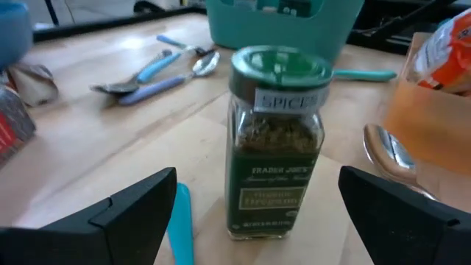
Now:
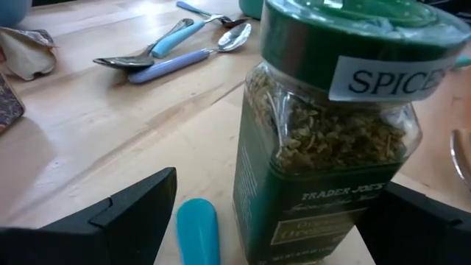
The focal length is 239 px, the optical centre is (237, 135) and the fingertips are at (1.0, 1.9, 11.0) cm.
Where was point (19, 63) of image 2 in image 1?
[28, 93]
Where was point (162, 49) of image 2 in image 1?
[145, 77]
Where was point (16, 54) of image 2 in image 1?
[26, 86]
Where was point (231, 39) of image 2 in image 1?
[202, 66]
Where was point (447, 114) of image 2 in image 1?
[372, 116]
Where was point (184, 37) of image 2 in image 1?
[164, 66]
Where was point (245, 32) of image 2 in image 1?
[214, 60]
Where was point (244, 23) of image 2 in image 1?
[214, 52]
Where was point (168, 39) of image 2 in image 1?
[149, 68]
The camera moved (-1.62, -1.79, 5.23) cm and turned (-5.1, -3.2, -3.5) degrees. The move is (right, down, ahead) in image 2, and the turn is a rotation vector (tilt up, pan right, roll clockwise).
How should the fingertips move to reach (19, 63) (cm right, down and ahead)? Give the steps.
Same point in image 1: (28, 93)
Lens distortion: small
Without the rotation = (28, 93) rotated by (5.1, 3.2, 3.5) degrees = (50, 61)
Parallax in x = 50 - 19 = 31 px
Pixels from centre = 50 - 237 = -187 px
Depth = (focal length × move right - pixels from centre × move ahead) / parallax = (239 × (-1.62) - (-187) × 5.23) / 31 = (-387.18 - (-978.01)) / 31 = 590.83 / 31 = 19.1 cm
Right of the camera ≈ -17.7 cm
Down from the camera ≈ -5.8 cm
Offset = (right, down, depth) - fingertips = (-17.7, -5.8, 19.1) - (1.0, 1.9, 11.0) = (-18.7, -7.7, 8.1) cm
Between the fingers? no
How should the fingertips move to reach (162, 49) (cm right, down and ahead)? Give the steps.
Same point in image 1: (145, 77)
Lens distortion: small
Without the rotation = (145, 77) rotated by (5.1, 3.2, 3.5) degrees = (162, 50)
Parallax in y = 50 - 49 = 1 px, too small to triangulate
Depth by eye ≈ 25.9 cm
Right of the camera = (x - centre x) × depth / focal length = (162 - 237) × 25.9 / 239 = -8.1 cm
Down from the camera = (y - centre y) × depth / focal length = (49 - 135) × 25.9 / 239 = -9.3 cm
Offset = (right, down, depth) - fingertips = (-8.1, -9.3, 25.9) - (1.0, 1.9, 11.0) = (-9.1, -11.2, 14.9) cm
Between the fingers? no
